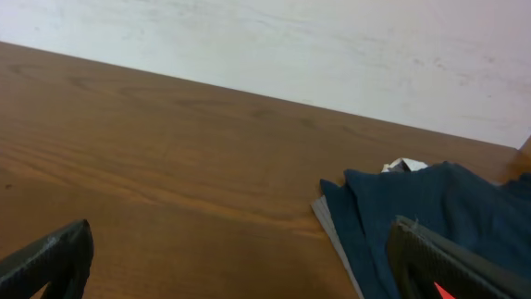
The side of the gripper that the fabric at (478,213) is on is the right.
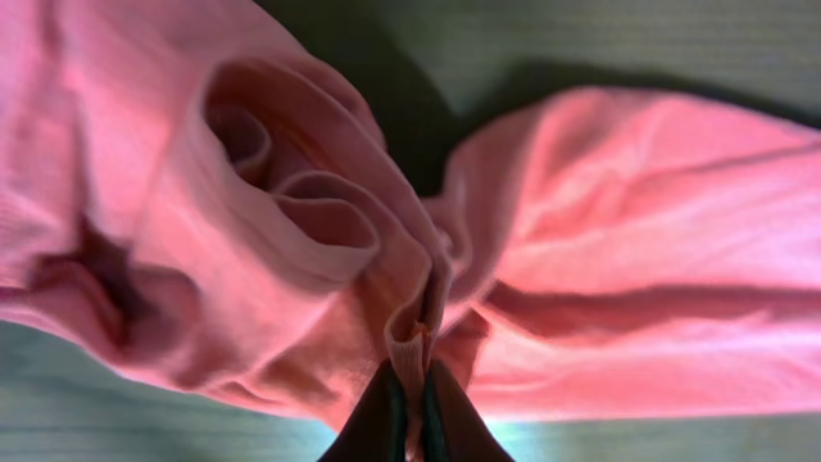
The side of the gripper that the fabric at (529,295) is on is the right.
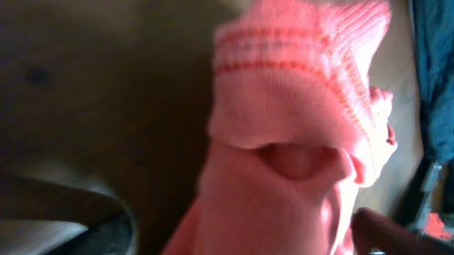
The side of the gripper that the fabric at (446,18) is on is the right.
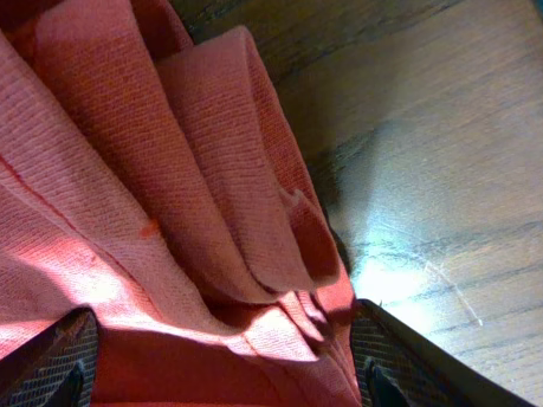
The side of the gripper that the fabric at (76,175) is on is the left.
